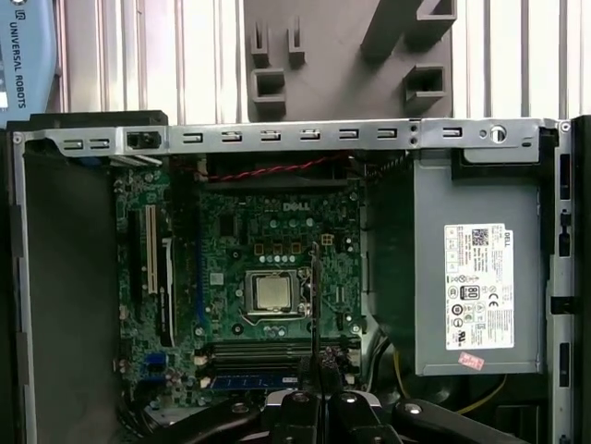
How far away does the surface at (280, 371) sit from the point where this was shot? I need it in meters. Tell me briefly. 0.362 m.
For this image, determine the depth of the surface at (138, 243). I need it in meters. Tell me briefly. I'd say 0.360 m.
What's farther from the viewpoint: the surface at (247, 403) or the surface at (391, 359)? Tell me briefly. The surface at (391, 359), I'd say.
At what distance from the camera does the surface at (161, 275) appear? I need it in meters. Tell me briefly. Approximately 0.296 m.
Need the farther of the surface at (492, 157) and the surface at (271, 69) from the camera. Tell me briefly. The surface at (271, 69) is the farther one.
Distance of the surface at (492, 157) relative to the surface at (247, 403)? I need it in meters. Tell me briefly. Roughly 0.188 m in a straight line.
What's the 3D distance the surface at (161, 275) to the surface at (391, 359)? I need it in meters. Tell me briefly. Somewhere around 0.242 m.
